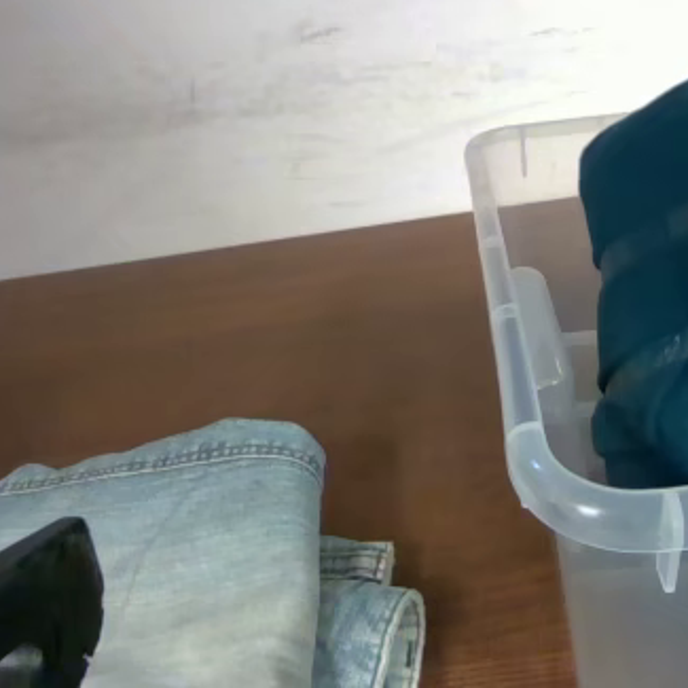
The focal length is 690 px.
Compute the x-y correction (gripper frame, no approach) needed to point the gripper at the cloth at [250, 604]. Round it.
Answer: left: 7 cm, down: 13 cm
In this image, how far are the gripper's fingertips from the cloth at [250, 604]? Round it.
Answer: 18 cm
